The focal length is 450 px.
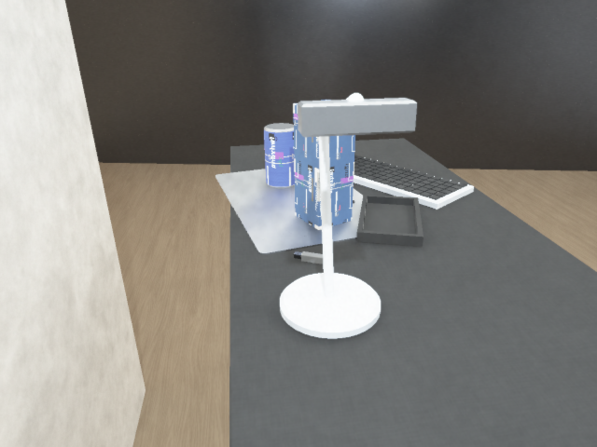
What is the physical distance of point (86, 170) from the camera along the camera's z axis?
3.667 feet

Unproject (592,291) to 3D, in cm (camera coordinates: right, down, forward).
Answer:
(37.5, 8.7, 57.0)

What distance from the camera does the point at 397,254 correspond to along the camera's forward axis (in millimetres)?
665

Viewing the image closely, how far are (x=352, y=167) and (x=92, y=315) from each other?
2.506 ft

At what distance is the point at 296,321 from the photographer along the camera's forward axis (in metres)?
0.498

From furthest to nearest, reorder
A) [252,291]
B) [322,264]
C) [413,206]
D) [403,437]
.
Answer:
[413,206]
[322,264]
[252,291]
[403,437]

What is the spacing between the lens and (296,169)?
0.752m

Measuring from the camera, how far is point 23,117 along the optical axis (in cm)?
81.0

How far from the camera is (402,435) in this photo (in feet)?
1.241

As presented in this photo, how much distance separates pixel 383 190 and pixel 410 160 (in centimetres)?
24.3

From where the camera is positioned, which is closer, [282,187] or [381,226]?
[381,226]

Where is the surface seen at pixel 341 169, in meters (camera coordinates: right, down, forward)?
(0.070, -0.087, 0.717)

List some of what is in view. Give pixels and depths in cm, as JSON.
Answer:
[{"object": "tray", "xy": [390, 220], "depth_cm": 76.3}, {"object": "plug", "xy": [309, 257], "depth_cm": 64.2}, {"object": "keyboard", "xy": [408, 182], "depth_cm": 89.9}, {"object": "can", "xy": [279, 155], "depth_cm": 88.6}]

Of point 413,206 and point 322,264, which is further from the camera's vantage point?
point 413,206

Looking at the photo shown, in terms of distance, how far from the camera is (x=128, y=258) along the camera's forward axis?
2430mm

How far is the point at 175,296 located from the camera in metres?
2.090

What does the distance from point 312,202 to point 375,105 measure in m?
0.395

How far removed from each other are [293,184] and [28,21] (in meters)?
0.595
